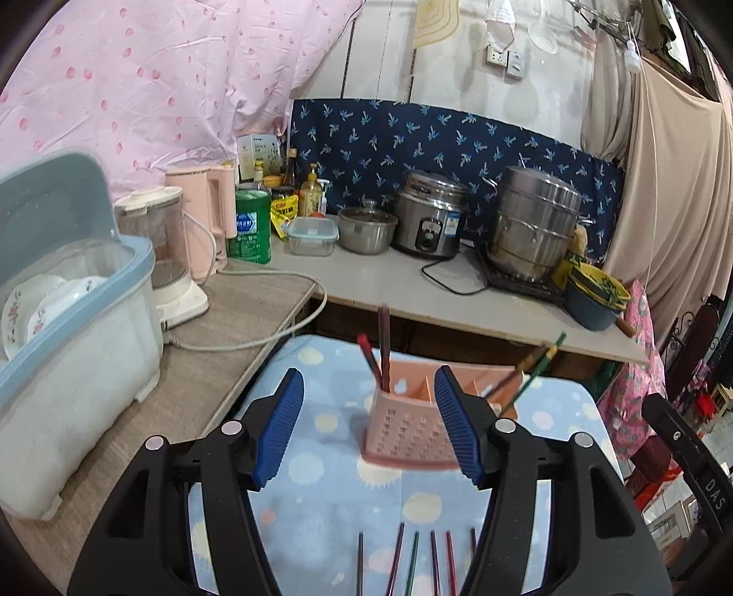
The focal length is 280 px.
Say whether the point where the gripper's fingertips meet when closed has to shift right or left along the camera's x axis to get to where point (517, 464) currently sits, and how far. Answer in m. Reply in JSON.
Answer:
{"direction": "right", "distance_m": 0.040}

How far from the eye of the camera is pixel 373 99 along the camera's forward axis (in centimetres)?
88.3

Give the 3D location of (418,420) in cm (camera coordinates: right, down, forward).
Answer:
(5.4, 13.2, 27.8)

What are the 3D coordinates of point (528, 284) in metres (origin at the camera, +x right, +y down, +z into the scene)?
(0.481, -0.037, 0.746)

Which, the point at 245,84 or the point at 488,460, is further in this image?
the point at 245,84

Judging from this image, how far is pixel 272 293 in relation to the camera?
0.547m

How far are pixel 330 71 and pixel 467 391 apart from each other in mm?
1276

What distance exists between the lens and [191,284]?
476 mm

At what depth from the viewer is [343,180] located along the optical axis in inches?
43.51

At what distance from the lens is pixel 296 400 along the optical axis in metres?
0.110

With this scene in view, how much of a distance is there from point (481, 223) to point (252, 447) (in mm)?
1156

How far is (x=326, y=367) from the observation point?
1.578ft

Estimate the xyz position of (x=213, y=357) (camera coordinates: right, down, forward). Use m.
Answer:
(-0.231, 0.090, 0.370)

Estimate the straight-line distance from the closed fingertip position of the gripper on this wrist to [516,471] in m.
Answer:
0.086

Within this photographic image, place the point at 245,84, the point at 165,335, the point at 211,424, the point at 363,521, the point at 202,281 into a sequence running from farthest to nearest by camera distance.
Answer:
the point at 245,84 → the point at 202,281 → the point at 165,335 → the point at 211,424 → the point at 363,521

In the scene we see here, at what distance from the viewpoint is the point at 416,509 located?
0.273m

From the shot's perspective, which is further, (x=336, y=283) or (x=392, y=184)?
(x=392, y=184)

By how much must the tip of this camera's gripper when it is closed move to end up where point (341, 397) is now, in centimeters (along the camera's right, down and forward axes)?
(-4.1, 12.4, 29.6)

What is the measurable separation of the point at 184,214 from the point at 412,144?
840 millimetres

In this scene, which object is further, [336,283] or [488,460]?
[336,283]

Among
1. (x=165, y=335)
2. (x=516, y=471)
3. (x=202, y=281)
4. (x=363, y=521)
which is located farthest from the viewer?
(x=202, y=281)

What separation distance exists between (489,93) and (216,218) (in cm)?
111.8

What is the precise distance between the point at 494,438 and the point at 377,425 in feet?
0.817

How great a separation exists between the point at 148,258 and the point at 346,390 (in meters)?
0.347

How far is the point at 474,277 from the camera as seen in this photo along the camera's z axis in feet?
2.732

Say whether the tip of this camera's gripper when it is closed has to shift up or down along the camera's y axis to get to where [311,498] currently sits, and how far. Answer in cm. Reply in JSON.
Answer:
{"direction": "down", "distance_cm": 21.0}

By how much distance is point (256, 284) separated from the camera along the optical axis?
0.567 meters
